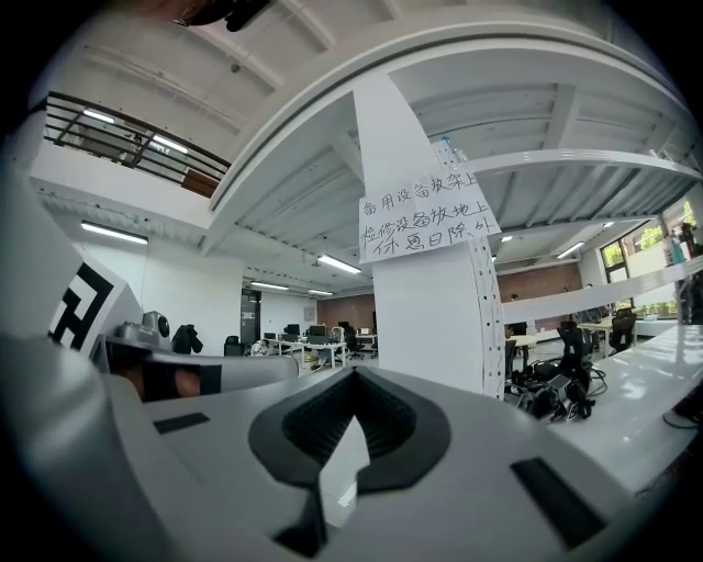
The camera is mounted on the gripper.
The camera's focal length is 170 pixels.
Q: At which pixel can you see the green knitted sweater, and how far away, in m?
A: This image doesn't seem to have a green knitted sweater in it.
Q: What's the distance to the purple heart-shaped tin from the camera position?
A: I don't see the purple heart-shaped tin anywhere in the frame.
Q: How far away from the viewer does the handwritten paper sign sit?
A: 0.33 m.
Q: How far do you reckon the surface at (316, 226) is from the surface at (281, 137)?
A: 1.55 m.
